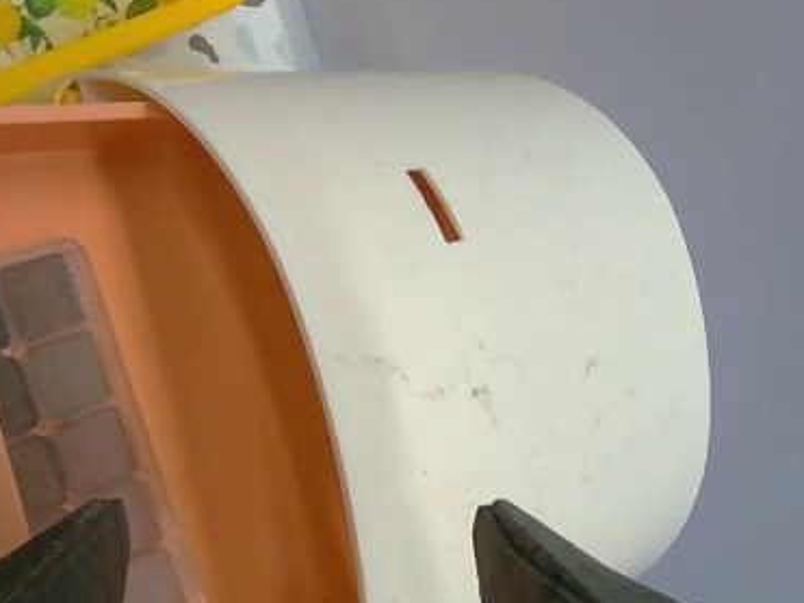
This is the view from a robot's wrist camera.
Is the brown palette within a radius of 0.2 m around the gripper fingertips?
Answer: yes
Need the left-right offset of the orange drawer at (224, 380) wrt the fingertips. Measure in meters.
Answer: 0.023 left
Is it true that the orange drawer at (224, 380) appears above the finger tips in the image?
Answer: yes
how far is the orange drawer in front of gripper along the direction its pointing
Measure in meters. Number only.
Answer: 0.087
